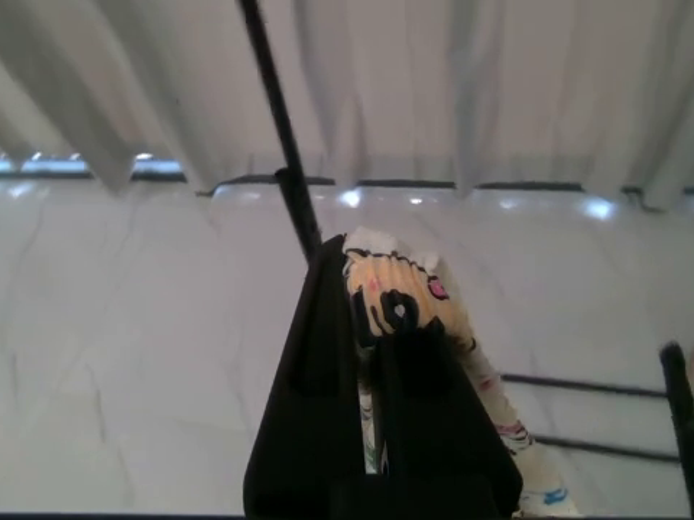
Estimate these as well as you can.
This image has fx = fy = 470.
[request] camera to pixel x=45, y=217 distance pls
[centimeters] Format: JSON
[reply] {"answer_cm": 181.2}
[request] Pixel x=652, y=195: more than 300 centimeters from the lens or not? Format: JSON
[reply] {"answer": false}
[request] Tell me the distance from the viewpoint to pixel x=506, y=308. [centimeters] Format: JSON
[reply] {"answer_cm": 129.9}
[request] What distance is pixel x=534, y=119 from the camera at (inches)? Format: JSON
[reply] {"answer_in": 54.5}
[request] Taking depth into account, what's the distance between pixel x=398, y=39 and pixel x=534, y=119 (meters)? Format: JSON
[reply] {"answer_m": 0.457}
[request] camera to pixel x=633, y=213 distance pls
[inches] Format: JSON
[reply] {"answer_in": 56.1}
